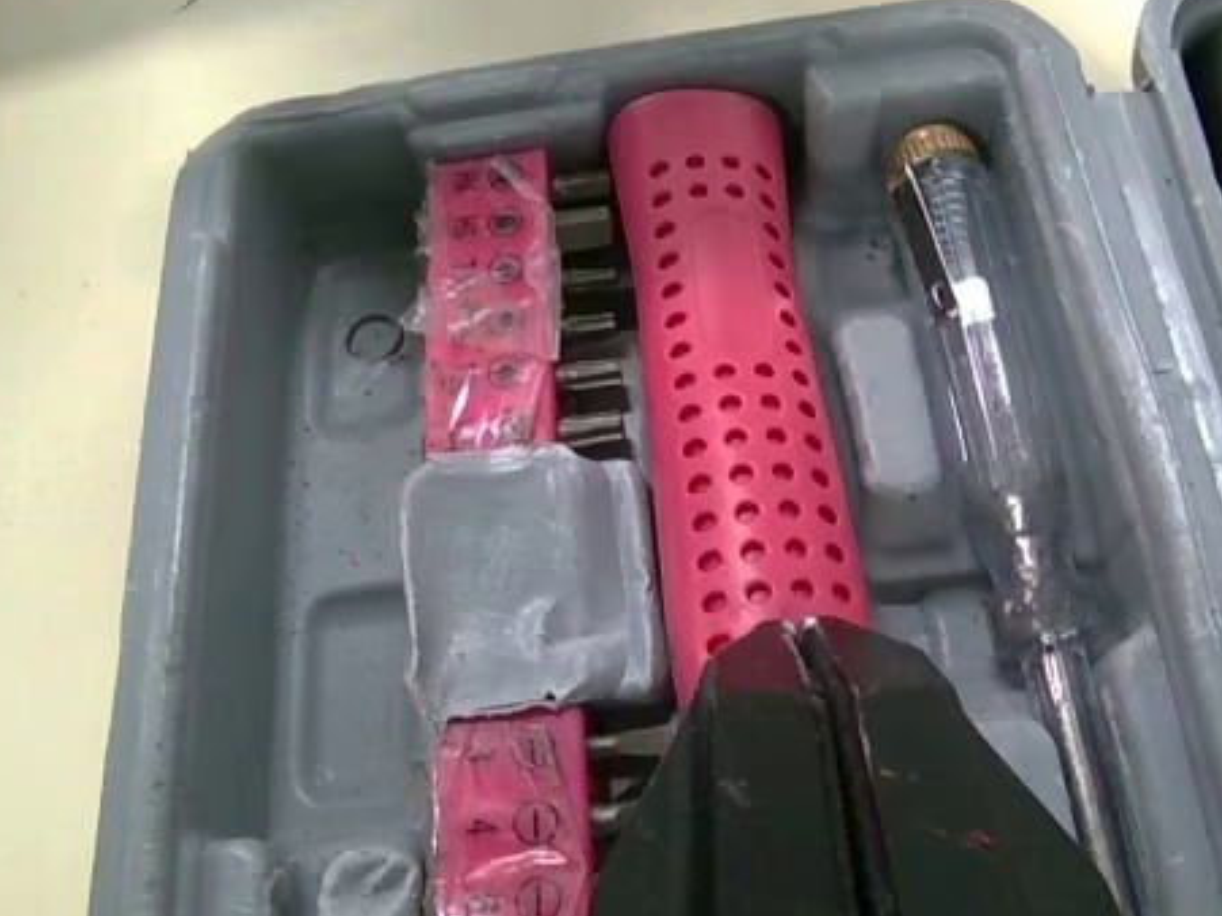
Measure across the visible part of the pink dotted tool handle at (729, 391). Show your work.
True size ≈ 2.0 cm
Edges: (646, 402), (818, 380)
Size in the image = sqrt((818 - 646)^2 + (402 - 380)^2) = 173 px
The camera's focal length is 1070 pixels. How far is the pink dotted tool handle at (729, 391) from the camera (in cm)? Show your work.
Distance = focal length * true size / size in the image = 1070 * 2.0 / 173 = 12.4 cm
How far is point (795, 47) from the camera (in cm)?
13.7
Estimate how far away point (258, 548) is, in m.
0.129
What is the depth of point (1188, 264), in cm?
12.3
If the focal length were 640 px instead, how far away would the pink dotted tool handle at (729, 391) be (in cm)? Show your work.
Distance = focal length * true size / size in the image = 640 * 2.0 / 173 = 7.4 cm
